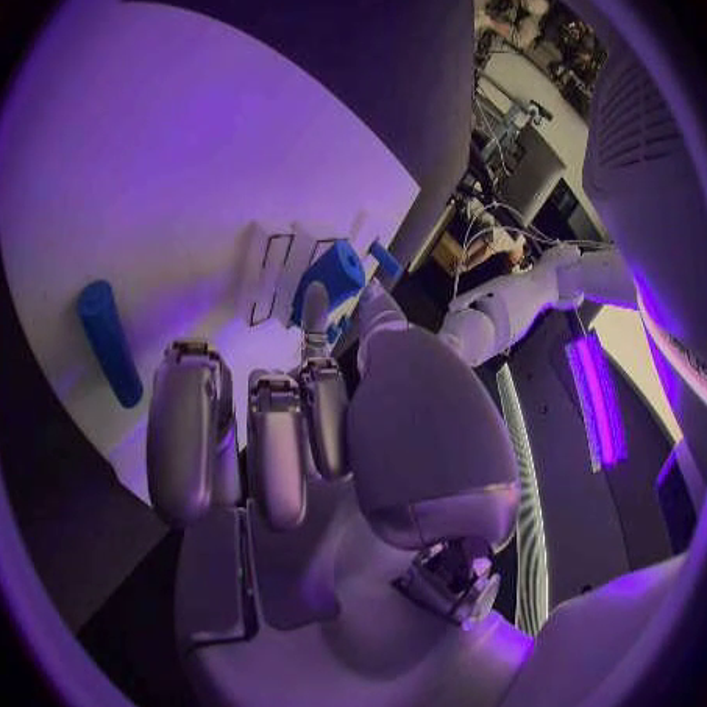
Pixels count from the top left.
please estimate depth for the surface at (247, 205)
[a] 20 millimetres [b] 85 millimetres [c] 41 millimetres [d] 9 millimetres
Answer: b
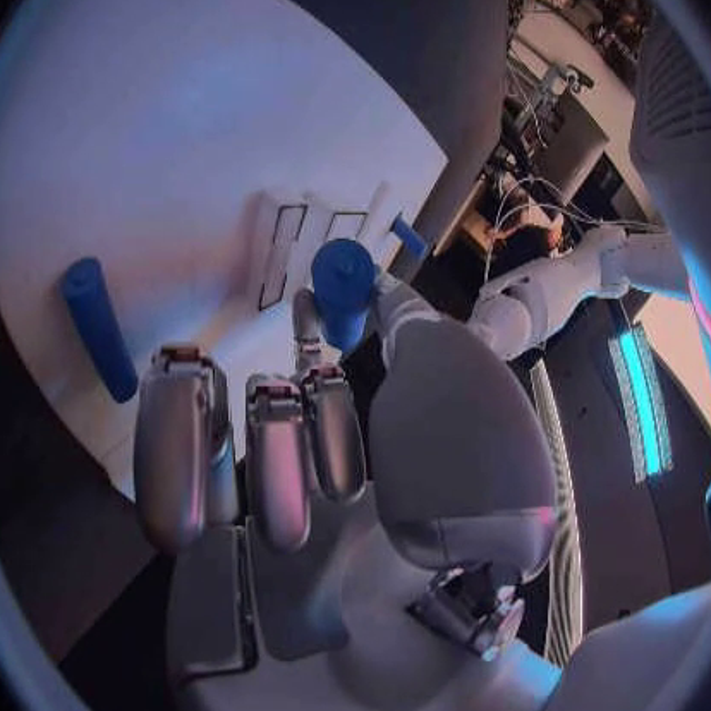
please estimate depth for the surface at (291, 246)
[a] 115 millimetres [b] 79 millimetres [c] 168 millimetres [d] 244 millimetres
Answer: a
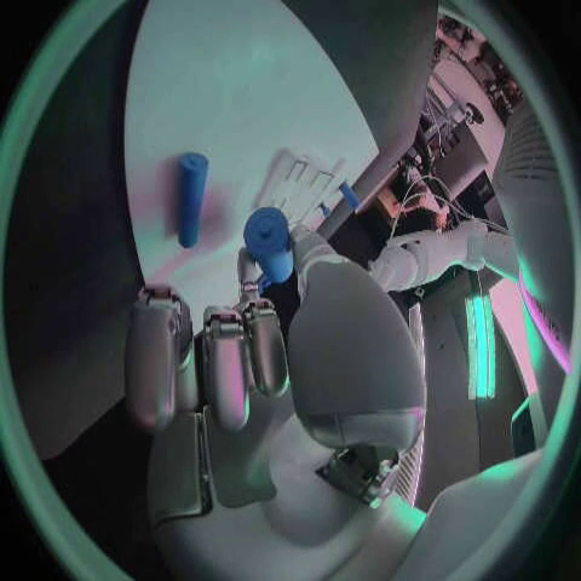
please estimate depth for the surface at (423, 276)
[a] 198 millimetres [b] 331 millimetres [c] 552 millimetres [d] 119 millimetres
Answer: b
